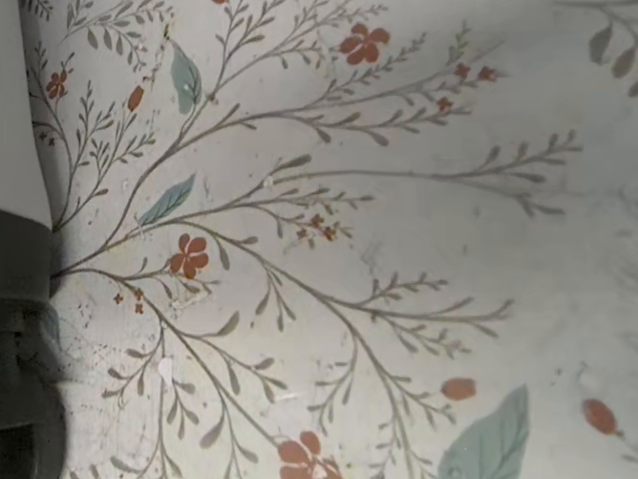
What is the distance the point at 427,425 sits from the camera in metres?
0.200

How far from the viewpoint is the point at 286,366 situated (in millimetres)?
216

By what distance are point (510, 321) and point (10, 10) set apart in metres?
0.217

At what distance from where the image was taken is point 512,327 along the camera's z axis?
197 mm

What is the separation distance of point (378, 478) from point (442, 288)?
54 mm

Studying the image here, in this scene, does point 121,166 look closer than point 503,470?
No

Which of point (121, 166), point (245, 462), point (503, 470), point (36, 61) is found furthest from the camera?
point (36, 61)

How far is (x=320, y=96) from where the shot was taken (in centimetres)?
22.6

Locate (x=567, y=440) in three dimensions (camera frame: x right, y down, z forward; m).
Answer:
(0.057, 0.046, 0.189)

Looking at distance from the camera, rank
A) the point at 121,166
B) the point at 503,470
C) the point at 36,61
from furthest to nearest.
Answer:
the point at 36,61 → the point at 121,166 → the point at 503,470

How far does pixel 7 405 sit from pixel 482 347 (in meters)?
0.155

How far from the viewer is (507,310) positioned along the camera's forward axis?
19.8 centimetres

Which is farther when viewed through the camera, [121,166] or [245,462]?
[121,166]

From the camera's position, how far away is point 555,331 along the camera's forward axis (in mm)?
194

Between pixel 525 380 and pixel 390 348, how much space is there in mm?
34

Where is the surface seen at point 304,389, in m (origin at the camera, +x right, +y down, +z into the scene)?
(-0.007, 0.044, 0.213)

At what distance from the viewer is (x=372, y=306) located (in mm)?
210

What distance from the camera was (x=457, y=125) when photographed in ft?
0.687

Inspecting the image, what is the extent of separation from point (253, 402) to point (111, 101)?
0.129m

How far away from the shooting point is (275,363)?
21.8 cm

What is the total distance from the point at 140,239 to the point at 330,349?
83mm

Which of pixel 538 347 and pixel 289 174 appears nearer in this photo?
pixel 538 347

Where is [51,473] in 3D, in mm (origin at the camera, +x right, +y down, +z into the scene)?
(-101, 84, 233)
